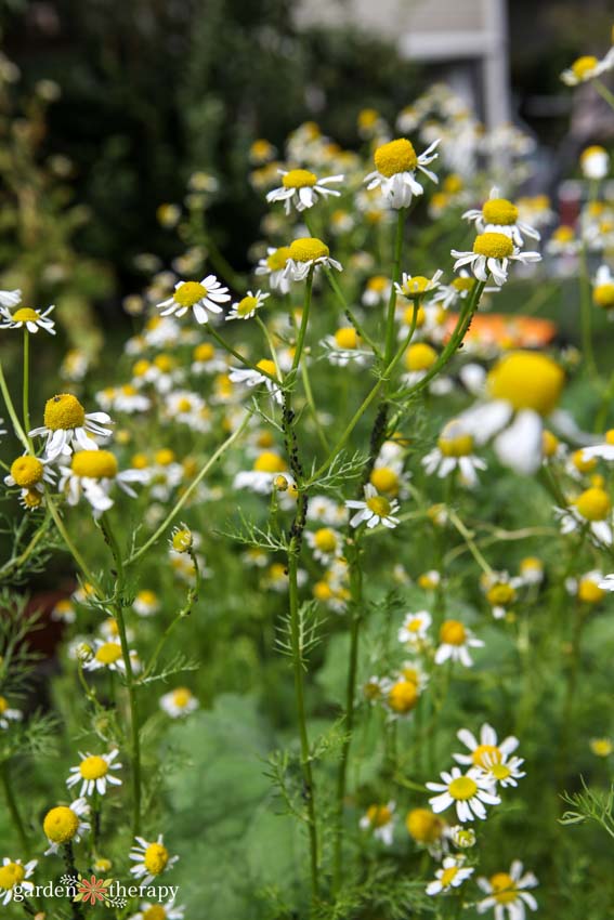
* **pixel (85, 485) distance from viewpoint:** 11.9 inches
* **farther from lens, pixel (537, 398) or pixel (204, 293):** Pixel (204, 293)
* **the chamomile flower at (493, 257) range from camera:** 13.1 inches
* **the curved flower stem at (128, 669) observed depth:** 13.8 inches
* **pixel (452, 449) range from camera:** 16.6 inches
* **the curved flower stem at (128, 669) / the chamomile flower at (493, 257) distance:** 5.8 inches
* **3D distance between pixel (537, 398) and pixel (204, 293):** 5.2 inches
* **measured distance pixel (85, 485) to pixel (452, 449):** 6.1 inches
